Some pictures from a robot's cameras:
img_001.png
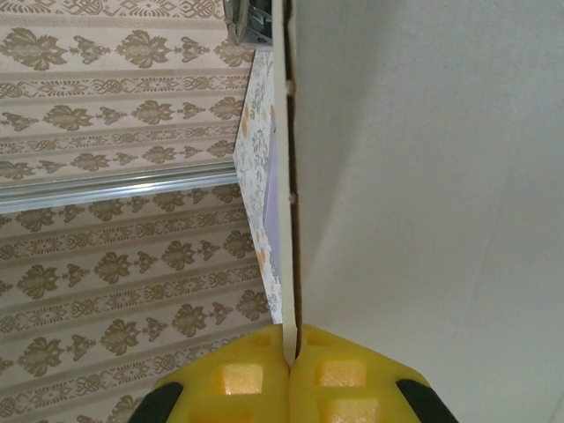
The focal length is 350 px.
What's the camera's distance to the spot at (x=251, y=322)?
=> 743mm
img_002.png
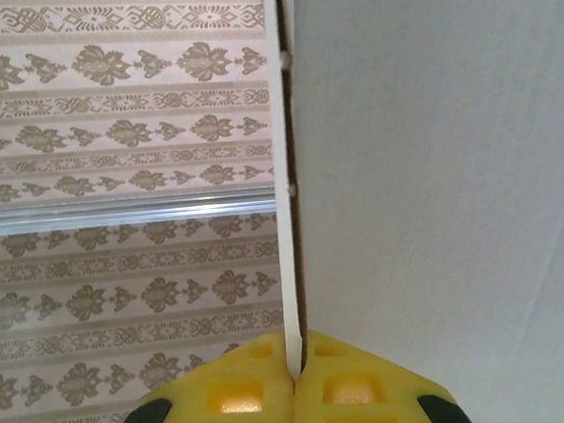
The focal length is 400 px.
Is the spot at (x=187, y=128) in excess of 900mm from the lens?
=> no
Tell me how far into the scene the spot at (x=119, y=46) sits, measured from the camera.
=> 498mm
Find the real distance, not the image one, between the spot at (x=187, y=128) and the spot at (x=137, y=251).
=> 296mm
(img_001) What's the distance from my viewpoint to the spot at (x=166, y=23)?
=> 453mm
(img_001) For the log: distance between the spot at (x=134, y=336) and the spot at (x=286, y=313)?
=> 708mm
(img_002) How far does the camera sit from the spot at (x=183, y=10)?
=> 464mm
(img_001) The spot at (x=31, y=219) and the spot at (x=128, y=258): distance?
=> 213mm
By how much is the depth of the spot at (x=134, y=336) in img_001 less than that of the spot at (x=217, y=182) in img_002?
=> 133mm
